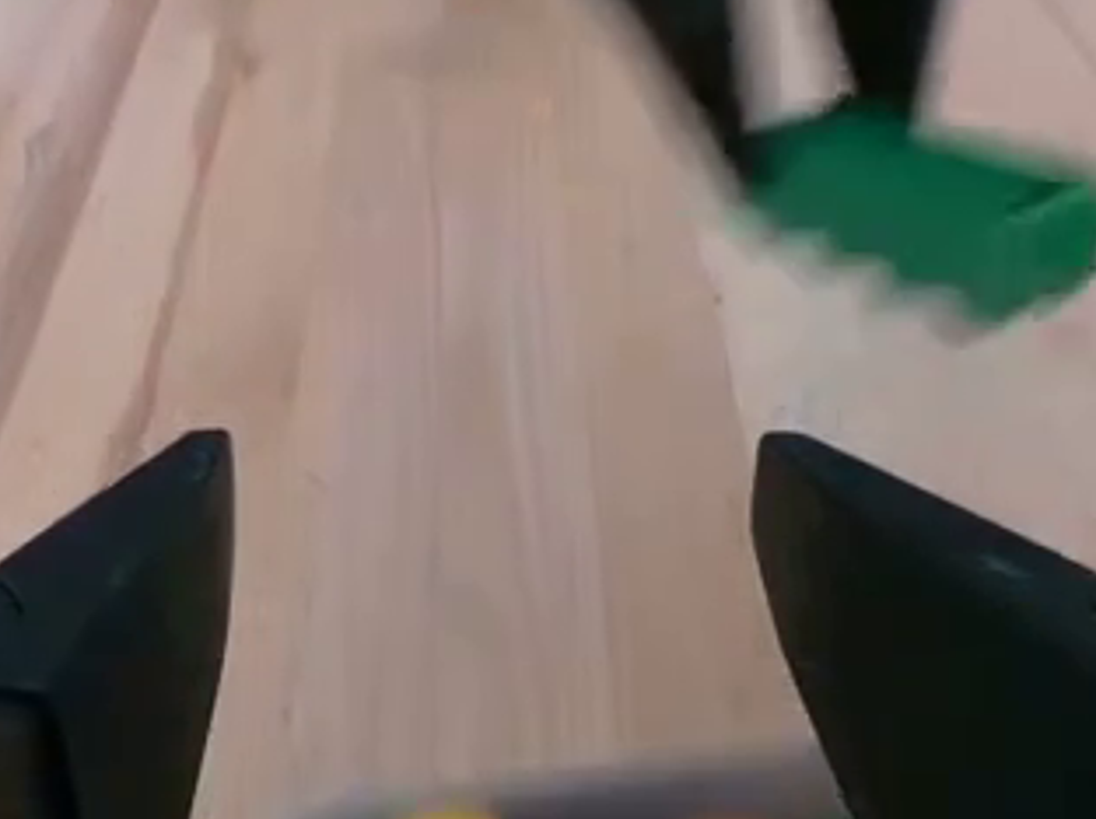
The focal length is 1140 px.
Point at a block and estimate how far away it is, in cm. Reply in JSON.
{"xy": [926, 208], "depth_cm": 22.7}
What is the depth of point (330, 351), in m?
0.375
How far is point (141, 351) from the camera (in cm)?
38.0
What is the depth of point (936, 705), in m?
0.077
